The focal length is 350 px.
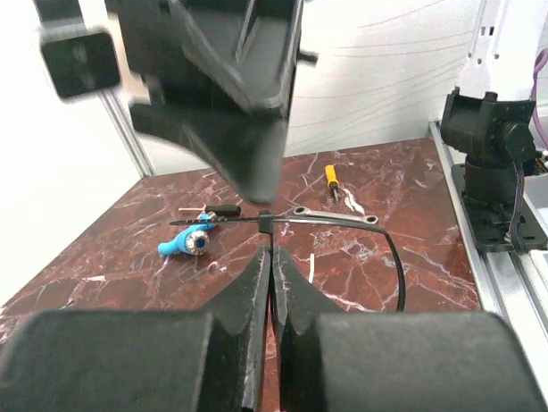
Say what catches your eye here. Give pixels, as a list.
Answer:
- black zip tie [267,222]

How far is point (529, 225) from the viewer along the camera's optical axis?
0.39m

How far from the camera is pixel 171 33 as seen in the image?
16.0cm

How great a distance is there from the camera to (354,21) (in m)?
0.65

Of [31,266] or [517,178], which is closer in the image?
[517,178]

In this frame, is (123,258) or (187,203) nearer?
(123,258)

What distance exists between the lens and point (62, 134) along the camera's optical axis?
73.8 cm

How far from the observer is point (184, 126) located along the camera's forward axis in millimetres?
197

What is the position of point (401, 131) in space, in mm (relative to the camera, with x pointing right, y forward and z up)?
(271, 744, 158)

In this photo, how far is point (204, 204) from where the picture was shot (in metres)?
0.68

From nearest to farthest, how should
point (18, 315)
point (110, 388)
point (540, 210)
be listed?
point (110, 388) < point (540, 210) < point (18, 315)

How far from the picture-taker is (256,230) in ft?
1.83

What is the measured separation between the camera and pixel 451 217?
457 millimetres

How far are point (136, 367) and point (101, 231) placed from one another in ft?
2.46

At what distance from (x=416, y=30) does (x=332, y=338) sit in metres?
0.73

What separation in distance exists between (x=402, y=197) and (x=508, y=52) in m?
0.23

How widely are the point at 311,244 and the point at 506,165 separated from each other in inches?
9.91

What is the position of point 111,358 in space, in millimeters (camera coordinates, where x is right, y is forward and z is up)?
(-15, 31, -14)
